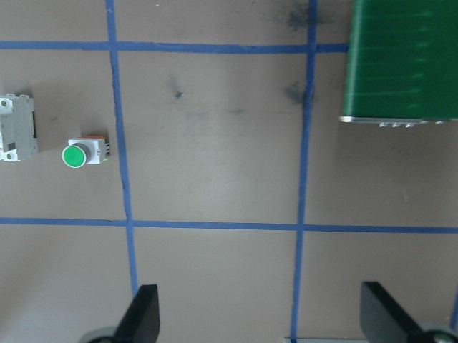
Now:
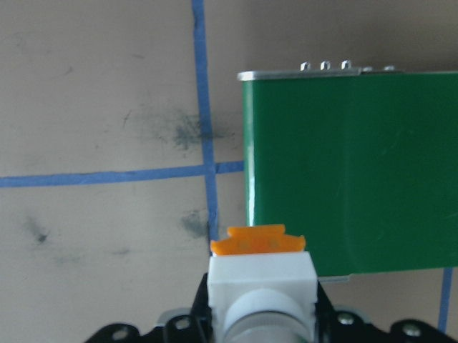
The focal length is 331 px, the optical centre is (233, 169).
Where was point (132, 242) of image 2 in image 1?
[244, 104]
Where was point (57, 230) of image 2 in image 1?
[190, 89]
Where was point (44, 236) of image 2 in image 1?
[180, 93]
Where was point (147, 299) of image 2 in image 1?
[250, 152]
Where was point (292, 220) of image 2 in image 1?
[383, 71]
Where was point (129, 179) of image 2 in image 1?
[250, 52]
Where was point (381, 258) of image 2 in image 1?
[445, 107]
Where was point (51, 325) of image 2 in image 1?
[174, 167]
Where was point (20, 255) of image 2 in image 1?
[160, 107]
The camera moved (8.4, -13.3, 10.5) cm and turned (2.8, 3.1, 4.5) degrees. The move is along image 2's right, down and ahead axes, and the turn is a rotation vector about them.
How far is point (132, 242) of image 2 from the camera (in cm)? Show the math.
Match in image 1: (244, 104)
Lens distortion: small
With the camera's turn undone = (244, 104) rotated by (-2.8, -3.1, -4.5) degrees = (222, 121)
Disparity in y = 121 - 242 = -121 px
Pixels from centre = 121 - 169 = -48 px
Depth = (focal length · move down - pixels from centre · move ahead) / disparity = (331 · (-13.3) - (-48) · 10.5) / (-121) = (-4402.3 - (-504)) / (-121) = -3898.3 / (-121) = 32.2 cm
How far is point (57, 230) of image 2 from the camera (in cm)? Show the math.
Match in image 1: (190, 89)
Lens distortion: small
With the camera's turn undone = (190, 89) rotated by (-2.8, -3.1, -4.5) degrees = (167, 110)
Disparity in y = 110 - 230 = -120 px
Pixels from centre = 110 - 169 = -59 px
Depth = (focal length · move down - pixels from centre · move ahead) / disparity = (331 · (-13.3) - (-59) · 10.5) / (-120) = (-4402.3 - (-619.5)) / (-120) = -3782.8 / (-120) = 31.5 cm
